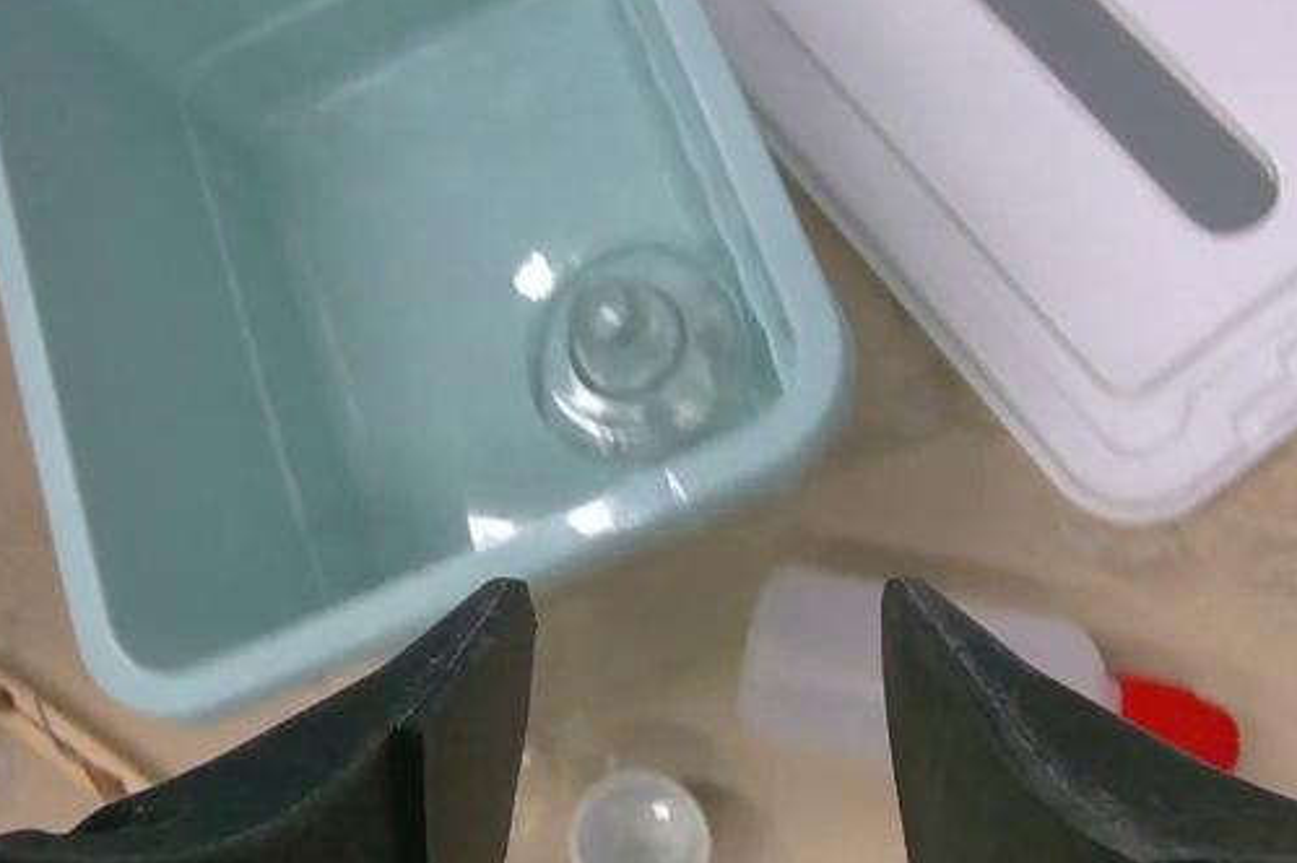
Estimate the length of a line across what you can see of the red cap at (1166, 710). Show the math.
True size ≈ 3.9 cm
Edge pixels: (1120, 688), (1239, 747)
Apparent size = √((1239 − 1120)² + (747 − 688)²) = 133 px
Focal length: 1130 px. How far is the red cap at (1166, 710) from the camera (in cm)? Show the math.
Depth = focal length × true size / apparent size = 1130 × 3.9 / 133 = 33.1 cm
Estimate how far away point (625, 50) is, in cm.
45.1
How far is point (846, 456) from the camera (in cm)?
40.9
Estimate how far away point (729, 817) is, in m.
0.393
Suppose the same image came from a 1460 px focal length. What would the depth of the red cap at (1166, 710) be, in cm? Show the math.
Depth = focal length × true size / apparent size = 1460 × 3.9 / 133 = 42.8 cm
